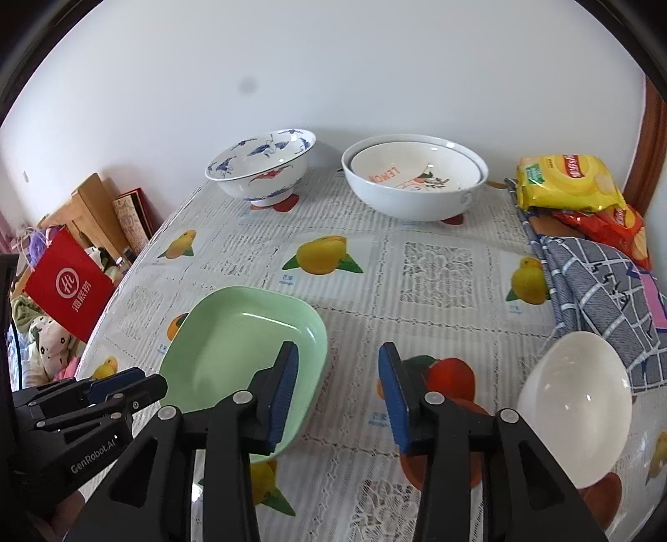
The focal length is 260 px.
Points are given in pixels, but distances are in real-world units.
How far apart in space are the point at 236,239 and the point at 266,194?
0.247 feet

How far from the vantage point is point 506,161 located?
34.9 cm

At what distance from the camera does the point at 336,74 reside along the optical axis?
0.31 metres

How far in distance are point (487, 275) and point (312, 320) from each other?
0.19 meters

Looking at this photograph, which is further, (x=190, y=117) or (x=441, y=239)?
(x=190, y=117)

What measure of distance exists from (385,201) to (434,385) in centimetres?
19.5

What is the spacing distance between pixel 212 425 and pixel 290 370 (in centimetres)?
4.4

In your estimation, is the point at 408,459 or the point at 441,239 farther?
the point at 441,239

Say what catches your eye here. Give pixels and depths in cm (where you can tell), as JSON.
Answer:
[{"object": "blue-and-white crane bowl", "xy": [260, 166]}, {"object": "white bowl", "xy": [575, 413]}, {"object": "pale green squarish plate", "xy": [238, 333], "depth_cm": 22.7}, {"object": "checked cloth", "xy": [596, 284]}]

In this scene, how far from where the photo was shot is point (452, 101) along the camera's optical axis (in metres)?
0.31

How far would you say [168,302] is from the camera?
282 mm

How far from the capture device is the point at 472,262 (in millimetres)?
256

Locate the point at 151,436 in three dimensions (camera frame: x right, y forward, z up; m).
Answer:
(-0.055, 0.050, -0.044)

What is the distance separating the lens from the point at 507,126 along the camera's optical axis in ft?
0.99

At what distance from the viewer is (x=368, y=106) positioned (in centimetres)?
35.1

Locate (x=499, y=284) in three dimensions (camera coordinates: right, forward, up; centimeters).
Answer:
(17.4, 23.9, 0.0)

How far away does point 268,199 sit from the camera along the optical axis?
37.2 cm

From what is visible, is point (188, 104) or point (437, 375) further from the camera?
point (188, 104)
